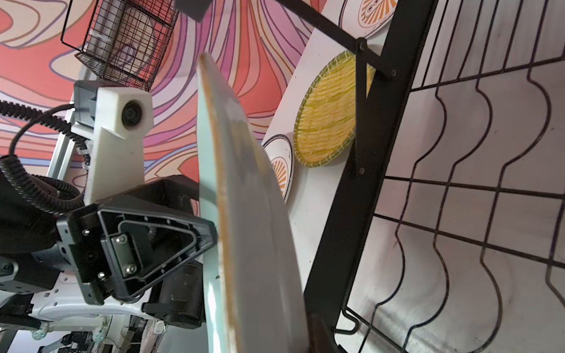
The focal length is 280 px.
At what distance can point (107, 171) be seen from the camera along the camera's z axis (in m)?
0.210

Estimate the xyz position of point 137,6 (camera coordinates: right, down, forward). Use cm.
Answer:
(-28.2, -31.0, 54.6)

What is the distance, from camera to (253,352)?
61 millimetres

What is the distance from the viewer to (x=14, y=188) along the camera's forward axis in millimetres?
212

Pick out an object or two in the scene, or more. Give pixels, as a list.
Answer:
- pale green floral plate [253,226]

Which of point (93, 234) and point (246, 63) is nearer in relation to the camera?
point (93, 234)

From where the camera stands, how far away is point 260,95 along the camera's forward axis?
713mm

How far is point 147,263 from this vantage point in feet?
0.658

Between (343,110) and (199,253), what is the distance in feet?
1.008

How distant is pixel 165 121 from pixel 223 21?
0.827 feet

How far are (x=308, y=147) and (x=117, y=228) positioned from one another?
0.317 meters

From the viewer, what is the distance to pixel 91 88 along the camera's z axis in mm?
195

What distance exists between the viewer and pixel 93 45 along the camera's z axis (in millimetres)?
540

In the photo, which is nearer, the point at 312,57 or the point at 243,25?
the point at 312,57

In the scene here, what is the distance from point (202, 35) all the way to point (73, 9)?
23.7 centimetres

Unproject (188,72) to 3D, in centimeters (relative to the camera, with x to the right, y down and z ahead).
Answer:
(-21.5, -22.4, 64.6)

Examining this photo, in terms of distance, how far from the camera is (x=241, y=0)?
2.058 feet

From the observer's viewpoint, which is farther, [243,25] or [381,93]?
[243,25]
